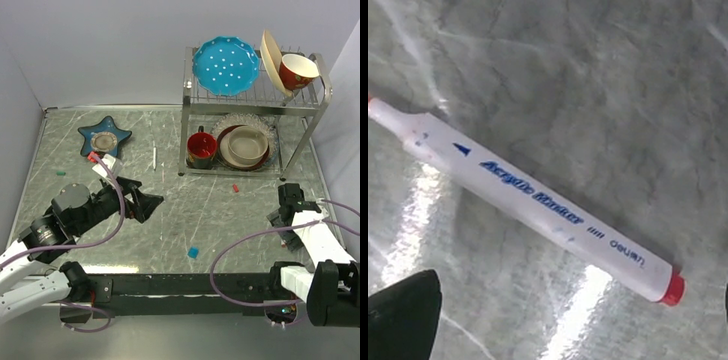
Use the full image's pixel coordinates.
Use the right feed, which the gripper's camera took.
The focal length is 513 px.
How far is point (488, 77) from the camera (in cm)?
14.0
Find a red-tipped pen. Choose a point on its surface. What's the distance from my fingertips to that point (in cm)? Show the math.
Where the fingertips would meet: at (580, 287), depth ≈ 14.9 cm
Red-tipped pen: at (514, 192), depth ≈ 14.5 cm
Forward = object depth − fingertip depth = 14.5 − 14.9 = -0.4 cm
Right of the fingertips ≈ -1.9 cm
Down from the fingertips ≈ -2.7 cm
Straight-line distance = √(forward² + right² + down²) = √((-0.4)² + (-1.9)² + (-2.7)²) = 3.3 cm
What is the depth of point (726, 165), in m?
0.151
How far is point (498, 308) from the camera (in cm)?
17.2
